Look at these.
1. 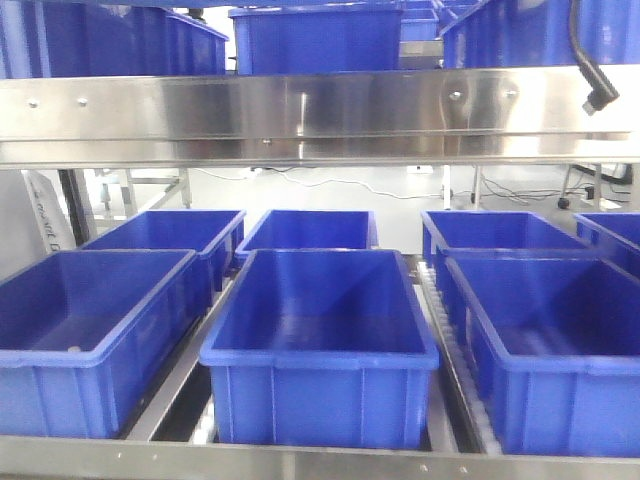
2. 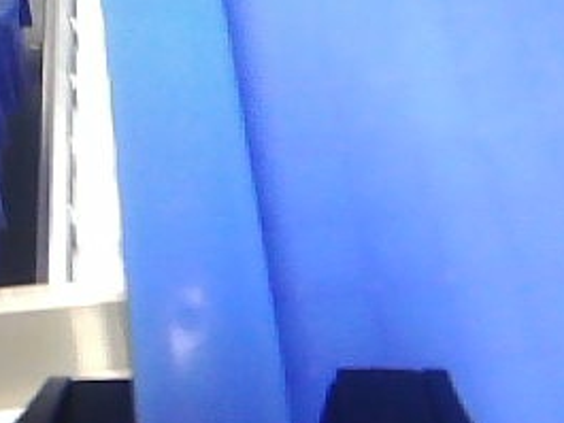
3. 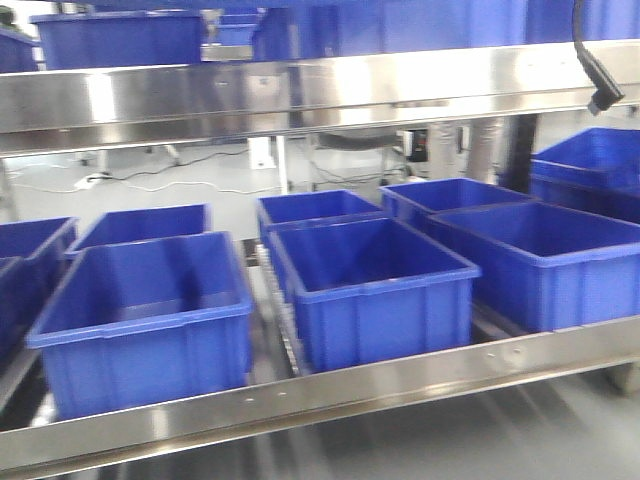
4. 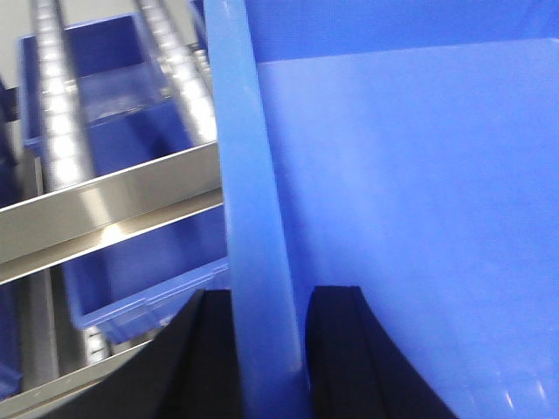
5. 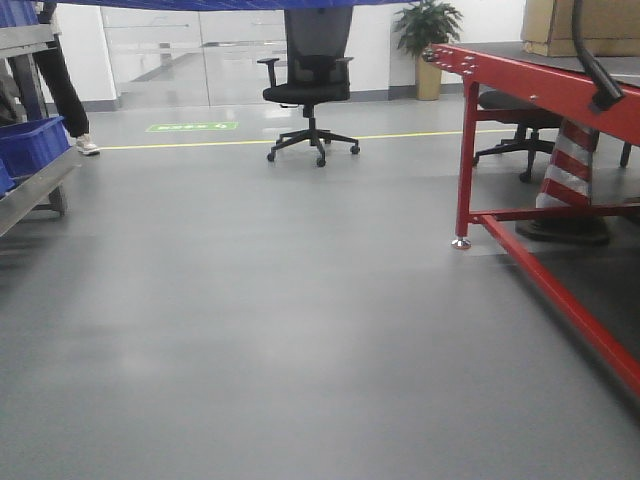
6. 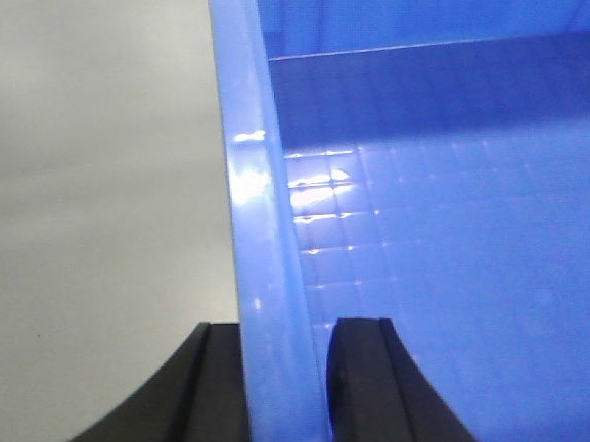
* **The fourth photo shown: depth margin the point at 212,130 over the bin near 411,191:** 12.5 cm
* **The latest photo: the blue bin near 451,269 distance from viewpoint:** 26.9 cm
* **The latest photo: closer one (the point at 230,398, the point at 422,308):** The point at 230,398
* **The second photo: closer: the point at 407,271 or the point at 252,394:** The point at 252,394
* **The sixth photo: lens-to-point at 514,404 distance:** 25.2 cm
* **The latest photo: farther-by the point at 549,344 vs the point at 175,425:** 18.7 cm
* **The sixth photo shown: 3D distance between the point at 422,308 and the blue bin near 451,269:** 2.5 cm
